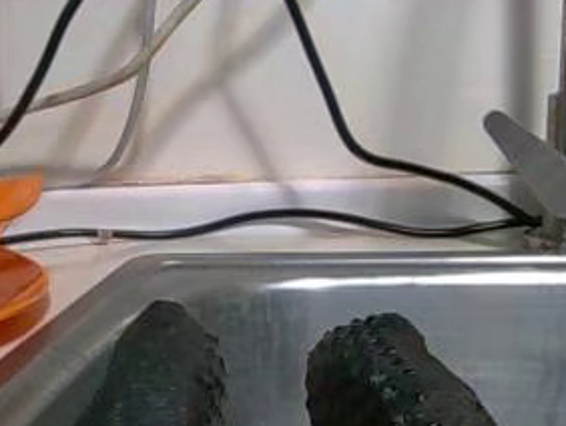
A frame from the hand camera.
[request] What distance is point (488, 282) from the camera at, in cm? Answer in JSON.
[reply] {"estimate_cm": 46.0}
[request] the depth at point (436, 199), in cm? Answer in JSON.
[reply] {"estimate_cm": 54.2}
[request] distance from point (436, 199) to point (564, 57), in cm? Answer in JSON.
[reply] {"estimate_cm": 12.0}
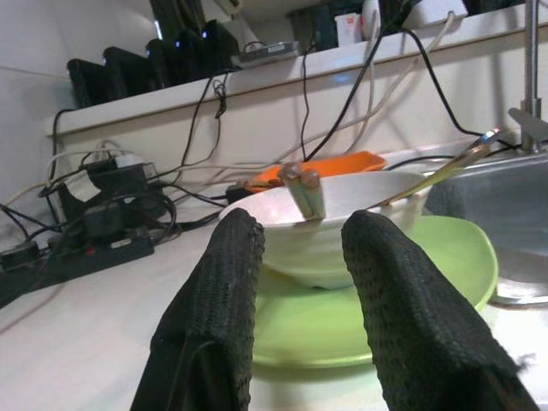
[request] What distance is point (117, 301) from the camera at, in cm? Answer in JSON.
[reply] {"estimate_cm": 33.3}
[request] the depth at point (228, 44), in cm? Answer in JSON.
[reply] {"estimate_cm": 72.1}
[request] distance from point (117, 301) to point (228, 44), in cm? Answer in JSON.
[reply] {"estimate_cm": 58.2}
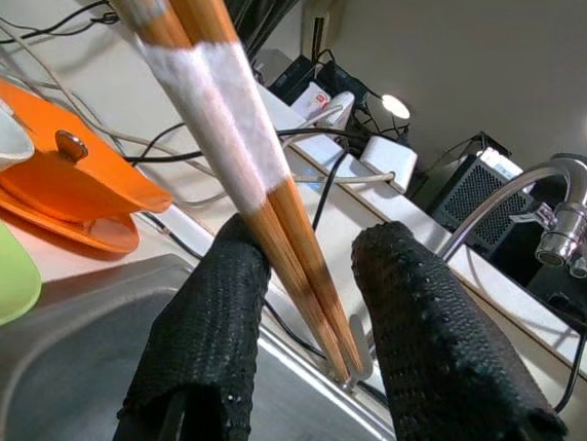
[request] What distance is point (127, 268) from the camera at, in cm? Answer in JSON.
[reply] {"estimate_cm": 37.4}
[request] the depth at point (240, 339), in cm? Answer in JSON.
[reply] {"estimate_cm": 6.5}
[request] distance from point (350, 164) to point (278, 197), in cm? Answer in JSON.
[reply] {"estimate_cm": 47.7}
